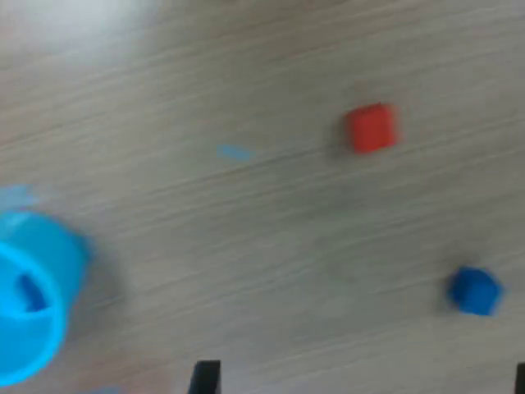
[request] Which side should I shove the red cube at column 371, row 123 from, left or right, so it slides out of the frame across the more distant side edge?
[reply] Right
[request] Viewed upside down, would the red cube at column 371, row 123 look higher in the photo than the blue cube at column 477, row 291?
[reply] No
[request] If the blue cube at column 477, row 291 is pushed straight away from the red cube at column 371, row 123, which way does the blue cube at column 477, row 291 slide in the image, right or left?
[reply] Right
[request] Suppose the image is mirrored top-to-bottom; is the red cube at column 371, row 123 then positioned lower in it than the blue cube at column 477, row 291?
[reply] Yes
